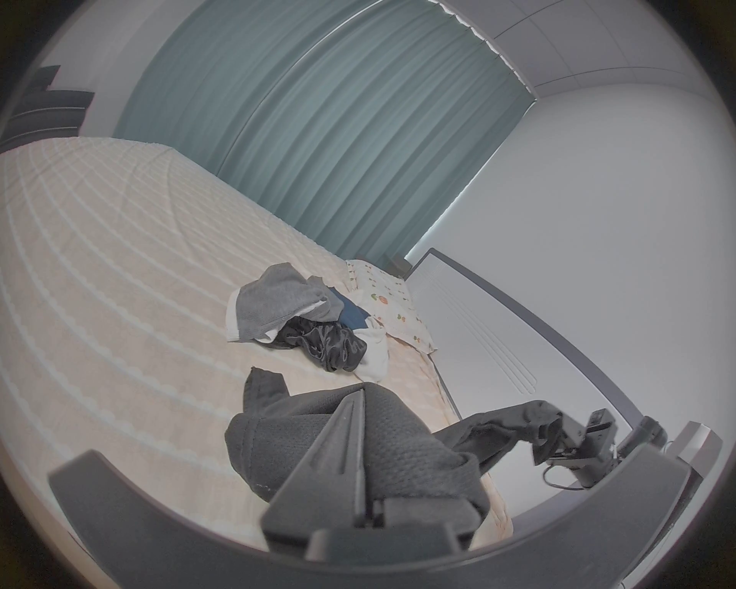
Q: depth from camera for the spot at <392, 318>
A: I'd say 835 mm.
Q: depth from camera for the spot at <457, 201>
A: I'd say 1506 mm.
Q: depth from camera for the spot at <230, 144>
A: I'd say 1118 mm.
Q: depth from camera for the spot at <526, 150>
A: I'd say 1006 mm.
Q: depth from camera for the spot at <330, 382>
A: I'd say 426 mm.
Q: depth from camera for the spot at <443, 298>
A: I'd say 1017 mm.
